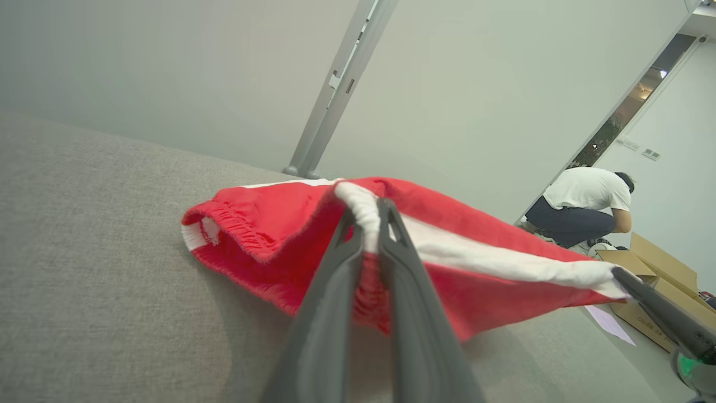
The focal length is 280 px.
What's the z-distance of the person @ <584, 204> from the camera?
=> It's roughly 2.09 meters from the lens.
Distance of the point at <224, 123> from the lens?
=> It's about 0.59 meters away.
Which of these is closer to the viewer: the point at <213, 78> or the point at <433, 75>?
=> That's the point at <213, 78>.
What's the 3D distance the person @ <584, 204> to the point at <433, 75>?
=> Around 2.15 meters.
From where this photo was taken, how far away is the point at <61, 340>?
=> Somewhere near 0.13 meters.
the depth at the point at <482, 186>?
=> Looks like 1.01 meters.
